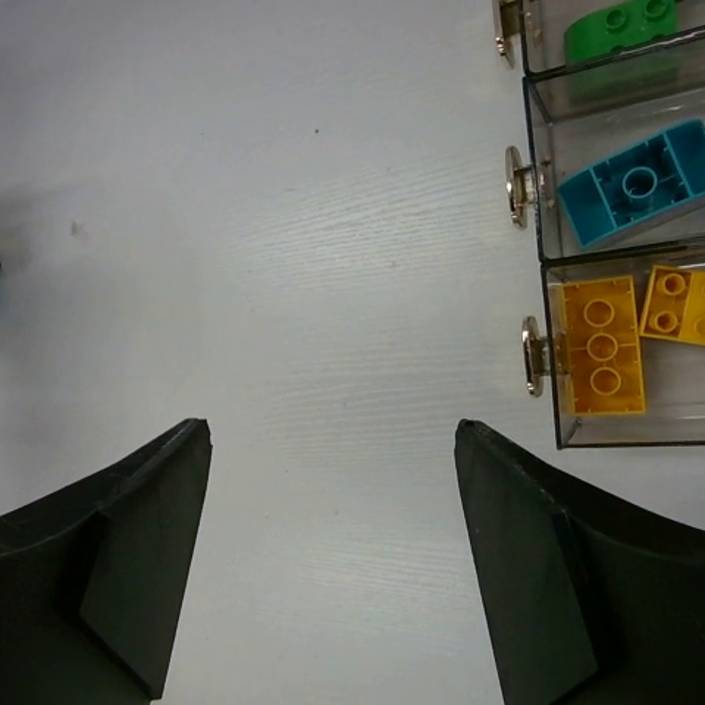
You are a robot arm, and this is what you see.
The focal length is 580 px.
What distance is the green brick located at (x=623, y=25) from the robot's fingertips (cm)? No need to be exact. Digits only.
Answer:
24
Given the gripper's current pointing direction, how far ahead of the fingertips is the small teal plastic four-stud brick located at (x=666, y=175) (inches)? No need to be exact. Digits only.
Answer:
5
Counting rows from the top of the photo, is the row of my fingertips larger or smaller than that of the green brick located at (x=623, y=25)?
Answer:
larger
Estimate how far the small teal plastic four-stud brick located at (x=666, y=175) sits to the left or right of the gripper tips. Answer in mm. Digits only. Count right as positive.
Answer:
141
